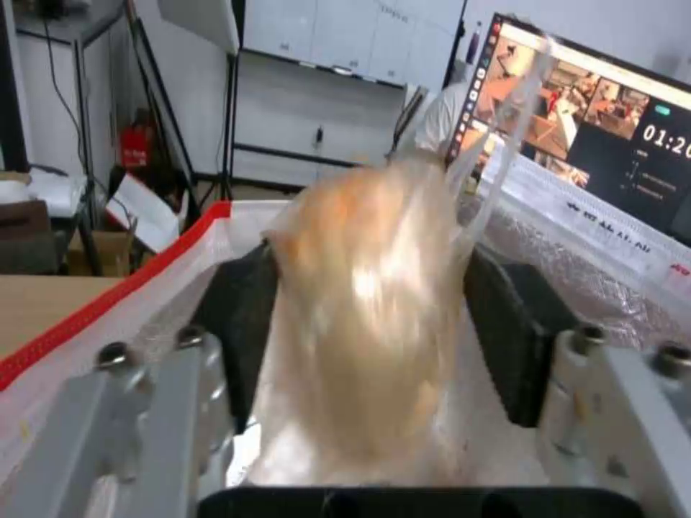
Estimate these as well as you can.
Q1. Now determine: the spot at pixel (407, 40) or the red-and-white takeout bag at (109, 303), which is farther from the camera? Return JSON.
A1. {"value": "spot at pixel (407, 40)"}

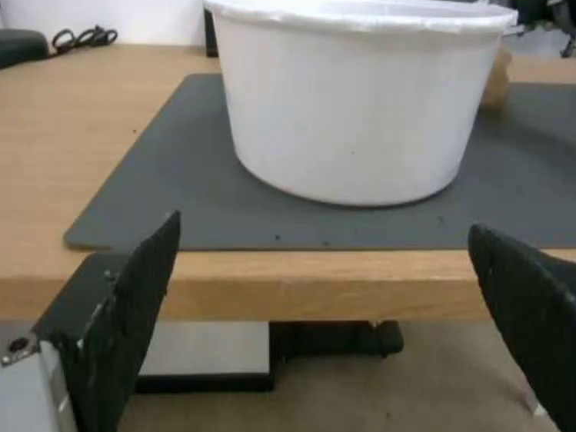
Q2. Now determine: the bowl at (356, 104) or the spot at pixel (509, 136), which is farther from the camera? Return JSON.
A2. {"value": "spot at pixel (509, 136)"}

